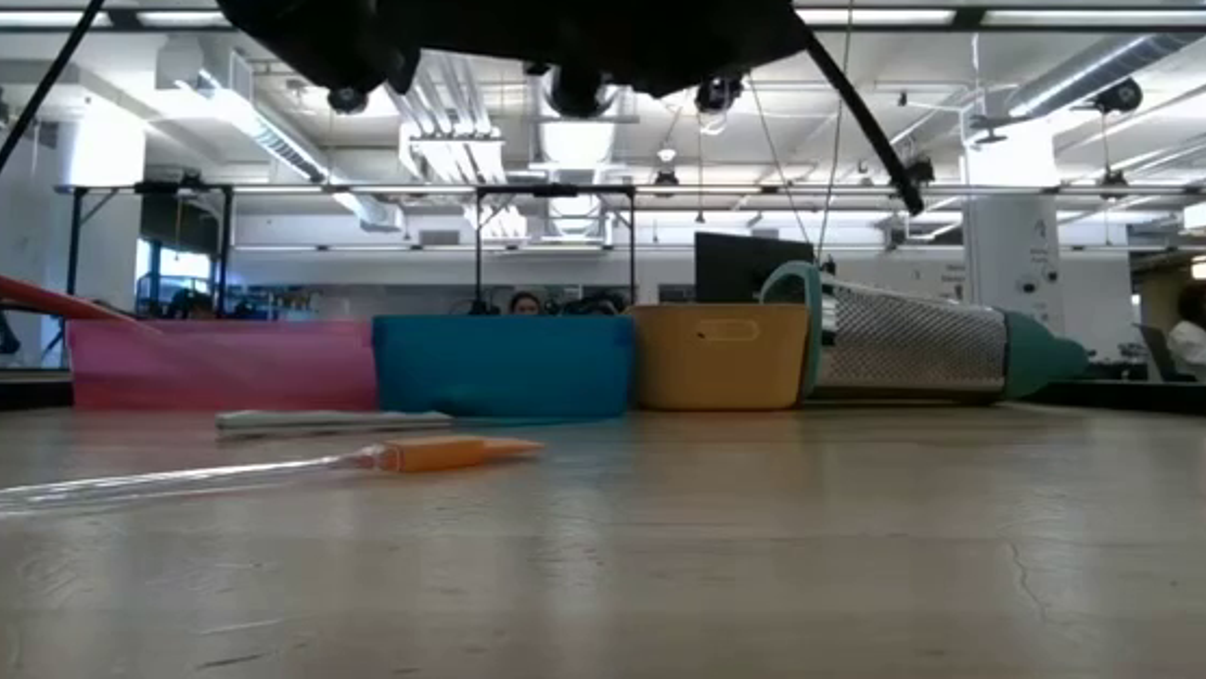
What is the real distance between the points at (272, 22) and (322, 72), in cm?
4.6
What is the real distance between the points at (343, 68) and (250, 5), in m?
0.053
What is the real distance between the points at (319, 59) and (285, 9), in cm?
3.4
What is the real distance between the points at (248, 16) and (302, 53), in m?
0.030
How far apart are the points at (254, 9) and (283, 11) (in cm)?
1.1
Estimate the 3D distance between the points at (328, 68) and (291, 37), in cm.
3.1
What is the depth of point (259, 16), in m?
0.293
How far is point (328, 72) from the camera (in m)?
0.336
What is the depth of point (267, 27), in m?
0.293
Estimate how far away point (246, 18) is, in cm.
29.0
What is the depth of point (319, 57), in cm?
32.1
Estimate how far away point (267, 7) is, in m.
0.293
